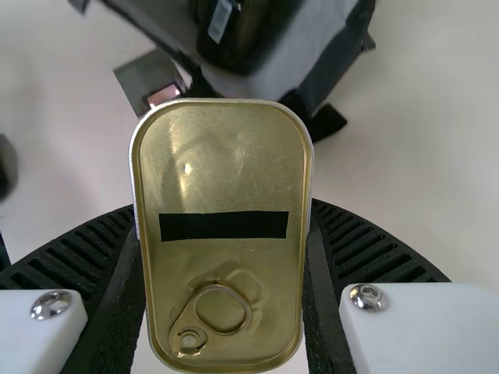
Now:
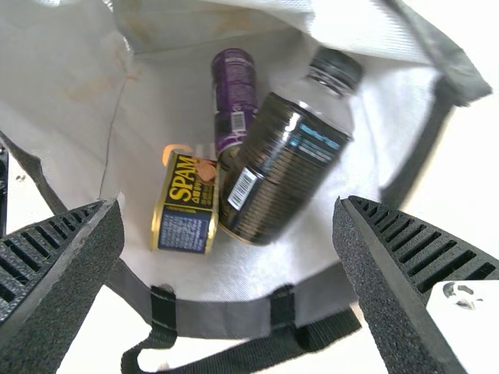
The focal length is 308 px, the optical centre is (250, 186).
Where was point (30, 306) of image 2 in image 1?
on the gripper
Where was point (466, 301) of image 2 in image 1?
on the gripper
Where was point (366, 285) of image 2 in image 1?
on the gripper
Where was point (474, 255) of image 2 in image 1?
on the gripper
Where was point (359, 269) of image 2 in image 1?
on the gripper
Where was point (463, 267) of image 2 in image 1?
on the gripper
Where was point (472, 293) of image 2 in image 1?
on the gripper
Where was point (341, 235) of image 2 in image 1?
on the gripper
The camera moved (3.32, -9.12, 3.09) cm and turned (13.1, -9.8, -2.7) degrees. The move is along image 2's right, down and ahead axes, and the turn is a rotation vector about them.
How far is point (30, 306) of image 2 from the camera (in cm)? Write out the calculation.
In image 1: it moves with the camera, so can't triangulate
Estimated depth ≈ 6.4 cm
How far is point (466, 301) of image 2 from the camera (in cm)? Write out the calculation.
In image 1: it moves with the camera, so can't triangulate
Estimated depth ≈ 6.0 cm
